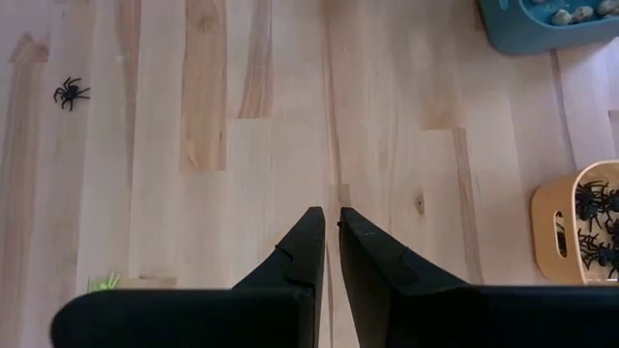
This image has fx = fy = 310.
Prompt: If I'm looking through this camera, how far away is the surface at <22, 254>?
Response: 27.7 cm

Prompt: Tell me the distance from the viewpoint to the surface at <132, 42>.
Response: 30.6 cm

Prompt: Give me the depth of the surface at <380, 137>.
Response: 28.6 cm

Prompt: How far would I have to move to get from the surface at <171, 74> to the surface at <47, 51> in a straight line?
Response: 12.8 cm

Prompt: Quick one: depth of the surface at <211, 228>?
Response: 27.7 cm

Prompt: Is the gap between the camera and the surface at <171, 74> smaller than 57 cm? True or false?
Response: true

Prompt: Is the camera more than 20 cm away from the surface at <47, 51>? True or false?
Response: true

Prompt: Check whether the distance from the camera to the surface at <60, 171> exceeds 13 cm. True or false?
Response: true

